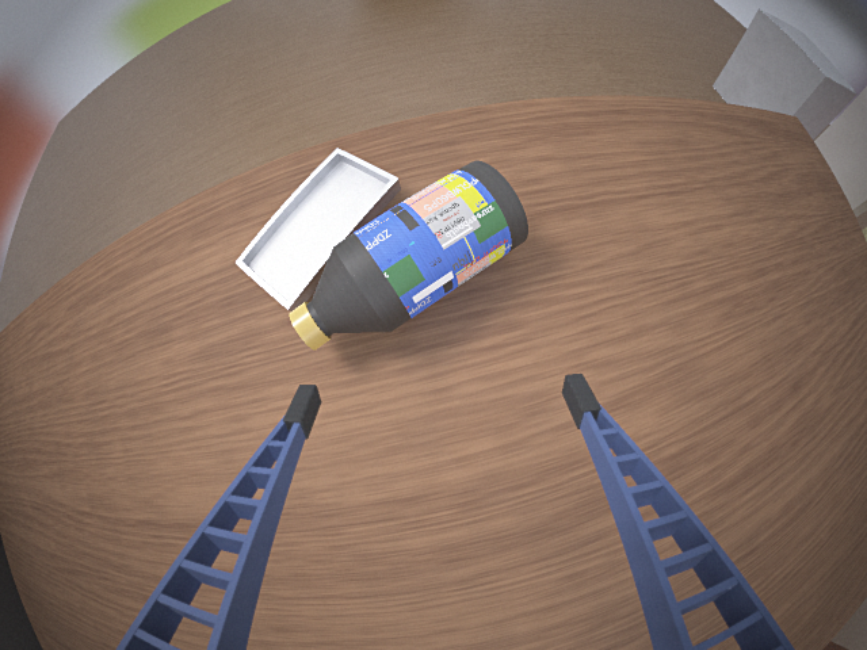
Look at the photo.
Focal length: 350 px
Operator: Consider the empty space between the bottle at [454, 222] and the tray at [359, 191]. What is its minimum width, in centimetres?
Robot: approximately 1.8 cm
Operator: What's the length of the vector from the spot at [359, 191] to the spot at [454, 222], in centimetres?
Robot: approximately 12.3 cm
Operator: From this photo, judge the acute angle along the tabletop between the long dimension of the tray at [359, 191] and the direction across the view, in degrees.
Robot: approximately 54°
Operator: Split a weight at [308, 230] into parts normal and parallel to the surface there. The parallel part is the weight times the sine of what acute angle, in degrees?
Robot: approximately 0°
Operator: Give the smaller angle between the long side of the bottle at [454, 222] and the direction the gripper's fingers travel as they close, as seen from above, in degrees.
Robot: approximately 33°
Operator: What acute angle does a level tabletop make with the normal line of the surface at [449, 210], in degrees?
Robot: approximately 84°
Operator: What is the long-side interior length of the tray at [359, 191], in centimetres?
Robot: approximately 12.6 cm
